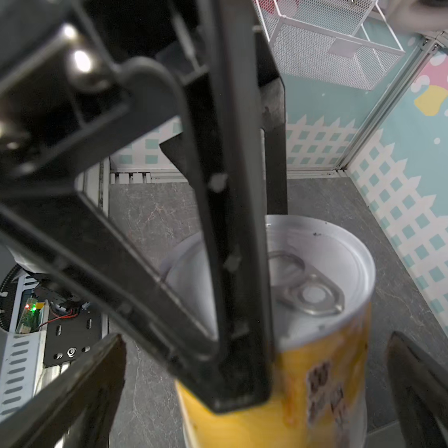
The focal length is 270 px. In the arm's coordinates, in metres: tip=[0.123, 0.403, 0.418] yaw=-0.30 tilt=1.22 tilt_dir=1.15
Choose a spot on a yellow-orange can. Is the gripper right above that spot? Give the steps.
Yellow-orange can: pixel (313, 414)
Where the gripper would land: (252, 351)
Gap right in the picture ≈ 0.009 m
Gap up in the picture ≈ -0.018 m
Picture right, in the arm's axes = (cos(yaw), sin(yaw)) = (cos(-0.30), sin(-0.30)) = (0.955, -0.296)
Picture up, in the arm's axes = (-sin(yaw), cos(yaw)) = (0.296, 0.955)
Move = gap right × picture right + gap up × picture up = 0.009 × (0.955, -0.296) + (-0.018) × (0.296, 0.955) = (0.003, -0.020) m
Goal = tip + move = (0.123, 0.403) + (0.003, -0.020) = (0.126, 0.383) m
Length of the move = √(0.003² + (-0.020)²) = 0.02022 m
Lined up (within 0.02 m)? 0.02022 ≥ 0.02, so no
